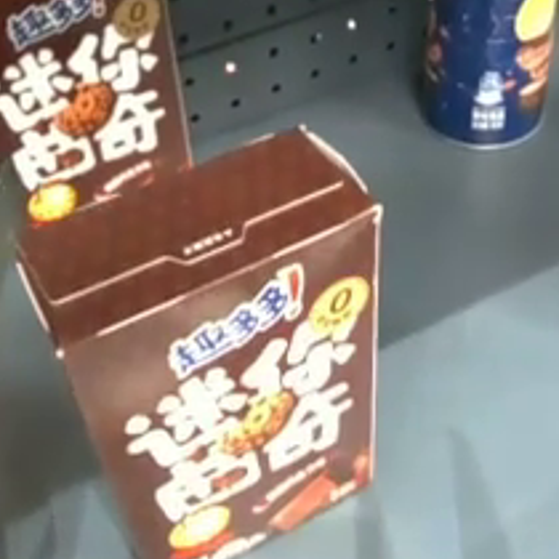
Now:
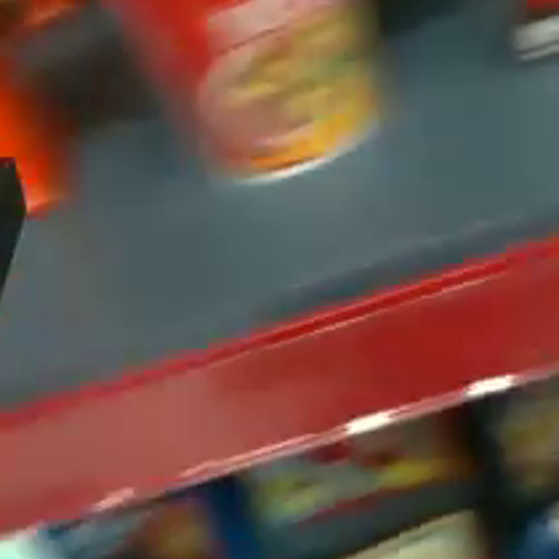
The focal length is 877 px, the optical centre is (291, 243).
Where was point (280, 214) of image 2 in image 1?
out of view
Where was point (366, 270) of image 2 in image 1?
out of view
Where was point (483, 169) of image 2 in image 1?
out of view
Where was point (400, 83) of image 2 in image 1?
out of view
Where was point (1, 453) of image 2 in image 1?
out of view
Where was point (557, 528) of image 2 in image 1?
out of view
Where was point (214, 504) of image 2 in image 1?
out of view
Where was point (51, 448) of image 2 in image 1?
out of view
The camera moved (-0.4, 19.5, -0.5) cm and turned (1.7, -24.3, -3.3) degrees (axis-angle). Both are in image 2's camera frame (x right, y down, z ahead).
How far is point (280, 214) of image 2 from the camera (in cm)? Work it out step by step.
In image 1: out of view, so can't triangulate
Depth ≈ 28.5 cm
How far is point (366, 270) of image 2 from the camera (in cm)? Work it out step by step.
In image 1: out of view, so can't triangulate
Depth ≈ 25.7 cm
